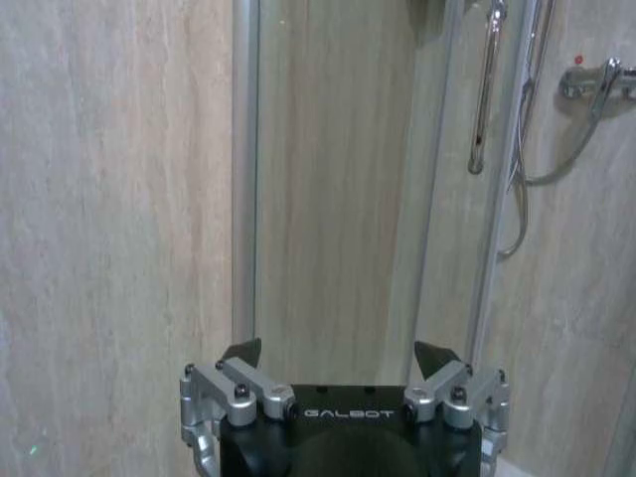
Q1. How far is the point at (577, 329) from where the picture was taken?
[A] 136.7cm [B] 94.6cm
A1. B

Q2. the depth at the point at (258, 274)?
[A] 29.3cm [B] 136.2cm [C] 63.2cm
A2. C

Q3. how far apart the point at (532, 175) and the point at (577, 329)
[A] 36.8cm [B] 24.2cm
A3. A

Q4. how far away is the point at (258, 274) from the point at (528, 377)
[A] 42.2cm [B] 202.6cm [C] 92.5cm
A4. C

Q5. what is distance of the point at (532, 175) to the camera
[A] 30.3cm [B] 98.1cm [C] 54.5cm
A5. B

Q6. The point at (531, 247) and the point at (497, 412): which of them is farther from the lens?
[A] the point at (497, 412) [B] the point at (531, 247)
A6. B

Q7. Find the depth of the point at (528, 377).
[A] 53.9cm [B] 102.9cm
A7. B

